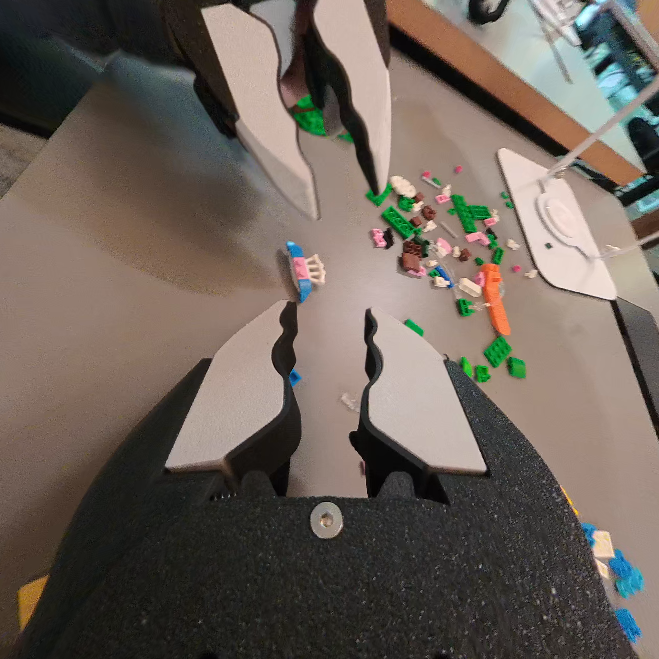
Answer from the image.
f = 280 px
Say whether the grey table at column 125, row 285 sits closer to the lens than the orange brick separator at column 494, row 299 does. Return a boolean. True
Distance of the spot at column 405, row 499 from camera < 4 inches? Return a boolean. True
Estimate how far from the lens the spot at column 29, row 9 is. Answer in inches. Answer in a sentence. The spot at column 29, row 9 is at a depth of 6.1 inches.
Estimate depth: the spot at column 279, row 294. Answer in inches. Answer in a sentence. Looking through the camera, the spot at column 279, row 294 is about 7.3 inches away.
